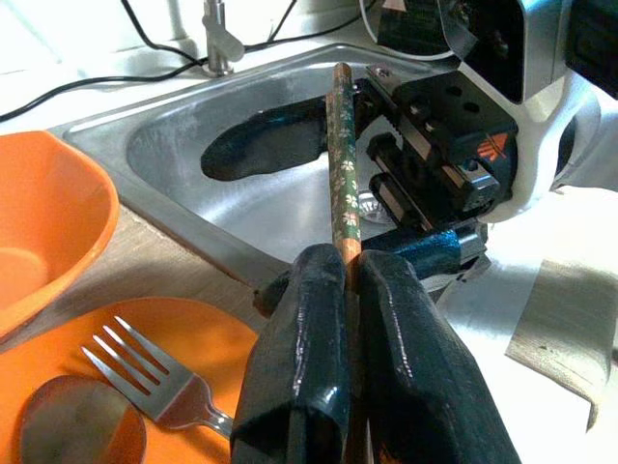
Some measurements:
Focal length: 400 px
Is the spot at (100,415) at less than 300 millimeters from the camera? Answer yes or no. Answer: Yes.
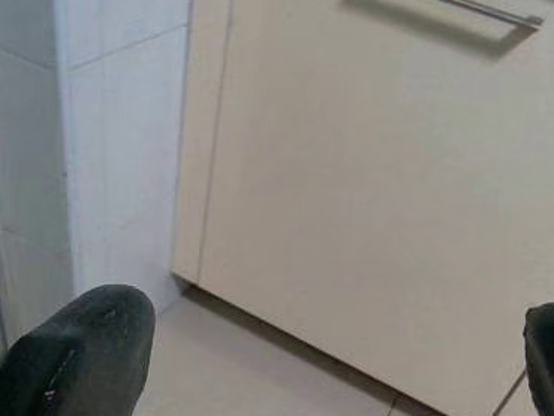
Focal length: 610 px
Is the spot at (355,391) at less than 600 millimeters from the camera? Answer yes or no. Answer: No.
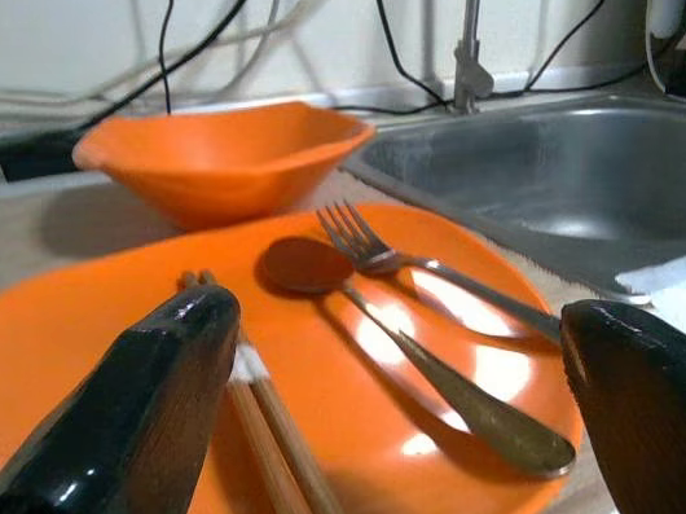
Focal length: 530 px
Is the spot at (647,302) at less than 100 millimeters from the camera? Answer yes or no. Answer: No.
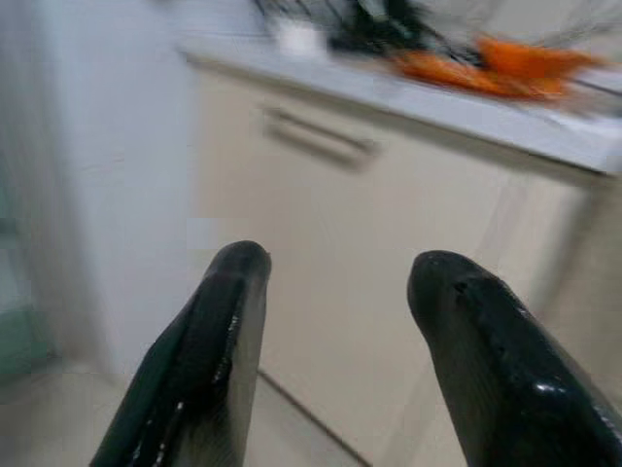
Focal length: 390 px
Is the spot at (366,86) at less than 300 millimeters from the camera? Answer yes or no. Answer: No.
